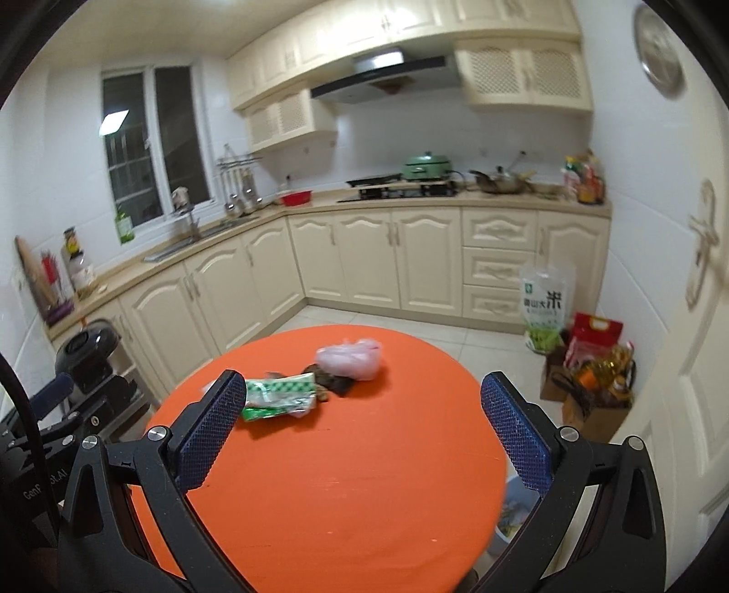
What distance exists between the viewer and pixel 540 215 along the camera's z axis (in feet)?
3.672

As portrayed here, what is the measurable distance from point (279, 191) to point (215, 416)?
263.1 cm

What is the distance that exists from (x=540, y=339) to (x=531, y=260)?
1.363ft

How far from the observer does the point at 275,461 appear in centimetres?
30.0

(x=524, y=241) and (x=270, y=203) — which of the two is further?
(x=270, y=203)

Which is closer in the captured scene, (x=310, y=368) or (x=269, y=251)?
(x=310, y=368)

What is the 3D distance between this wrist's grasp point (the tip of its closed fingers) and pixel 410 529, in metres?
0.217

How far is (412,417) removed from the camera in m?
0.344

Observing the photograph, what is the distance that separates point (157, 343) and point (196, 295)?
341mm

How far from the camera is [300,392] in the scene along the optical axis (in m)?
0.369

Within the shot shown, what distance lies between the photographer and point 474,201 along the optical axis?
126.0 cm

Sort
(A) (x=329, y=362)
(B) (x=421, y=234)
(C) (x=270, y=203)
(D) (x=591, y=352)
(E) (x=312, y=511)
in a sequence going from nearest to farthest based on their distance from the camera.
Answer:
(E) (x=312, y=511) < (A) (x=329, y=362) < (D) (x=591, y=352) < (B) (x=421, y=234) < (C) (x=270, y=203)

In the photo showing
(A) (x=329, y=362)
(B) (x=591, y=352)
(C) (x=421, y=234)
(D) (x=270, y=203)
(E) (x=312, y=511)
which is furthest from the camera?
(D) (x=270, y=203)

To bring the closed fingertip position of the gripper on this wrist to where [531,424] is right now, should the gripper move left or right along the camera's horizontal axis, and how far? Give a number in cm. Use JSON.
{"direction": "right", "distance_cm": 5.3}

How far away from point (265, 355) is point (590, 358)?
3.816ft

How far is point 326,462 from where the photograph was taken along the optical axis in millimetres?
295

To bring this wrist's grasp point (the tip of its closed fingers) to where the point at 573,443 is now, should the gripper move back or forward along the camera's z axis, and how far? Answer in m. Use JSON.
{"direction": "back", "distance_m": 0.073}

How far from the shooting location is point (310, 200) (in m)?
2.043

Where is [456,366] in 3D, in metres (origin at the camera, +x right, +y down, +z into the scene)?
(0.150, 0.114, 0.417)

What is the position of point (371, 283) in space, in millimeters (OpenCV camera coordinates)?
(64, -70, 1779)

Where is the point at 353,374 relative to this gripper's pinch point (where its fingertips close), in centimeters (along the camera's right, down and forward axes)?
(-1.3, 8.0, 27.1)

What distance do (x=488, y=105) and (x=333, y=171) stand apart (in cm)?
132.5

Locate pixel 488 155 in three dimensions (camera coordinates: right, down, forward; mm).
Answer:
(832, -910, 1548)

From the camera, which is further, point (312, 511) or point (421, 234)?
point (421, 234)

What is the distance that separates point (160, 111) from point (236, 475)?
229.5 cm

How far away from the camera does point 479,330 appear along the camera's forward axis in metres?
1.559

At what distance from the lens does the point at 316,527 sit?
0.708 ft
